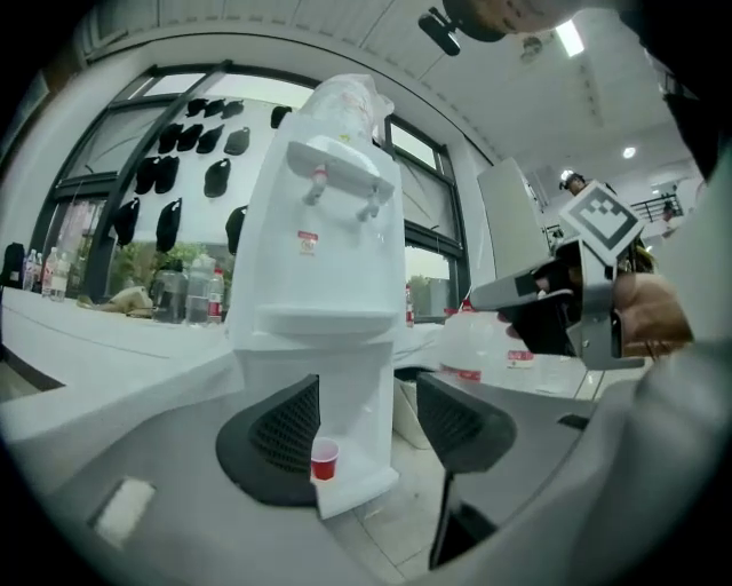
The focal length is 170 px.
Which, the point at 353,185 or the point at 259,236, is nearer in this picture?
the point at 259,236

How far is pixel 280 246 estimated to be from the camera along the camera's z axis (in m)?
0.245

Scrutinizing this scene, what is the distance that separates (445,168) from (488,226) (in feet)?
3.227

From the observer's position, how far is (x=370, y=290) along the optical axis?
0.330m

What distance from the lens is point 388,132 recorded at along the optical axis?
123.4 centimetres

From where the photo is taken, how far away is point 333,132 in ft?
0.916

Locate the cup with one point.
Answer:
(326, 461)

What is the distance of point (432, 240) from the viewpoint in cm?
134.5

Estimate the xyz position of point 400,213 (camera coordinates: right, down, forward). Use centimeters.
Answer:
(7.3, -18.1, 37.4)

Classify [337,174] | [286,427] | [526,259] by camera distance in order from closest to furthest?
[286,427], [337,174], [526,259]

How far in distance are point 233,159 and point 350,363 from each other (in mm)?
1246

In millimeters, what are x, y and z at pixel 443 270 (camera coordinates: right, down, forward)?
(691, -197, 1529)

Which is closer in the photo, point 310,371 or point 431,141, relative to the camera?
point 310,371

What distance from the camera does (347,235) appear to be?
319 mm

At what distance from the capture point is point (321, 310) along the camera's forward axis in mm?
216

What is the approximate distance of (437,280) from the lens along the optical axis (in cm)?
147.3

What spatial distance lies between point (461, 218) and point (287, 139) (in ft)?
5.910

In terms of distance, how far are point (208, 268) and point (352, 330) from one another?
55.5 cm
